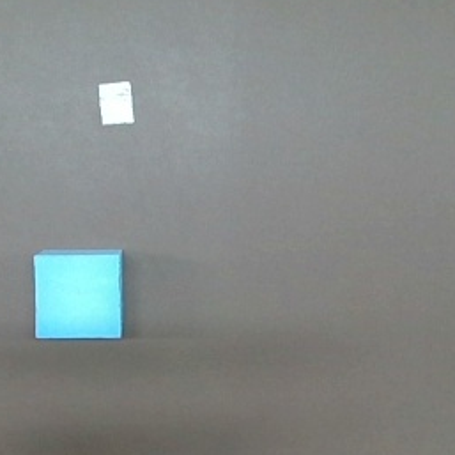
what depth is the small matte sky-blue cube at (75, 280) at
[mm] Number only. 500
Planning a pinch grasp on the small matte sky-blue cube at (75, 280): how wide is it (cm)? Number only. 6.2
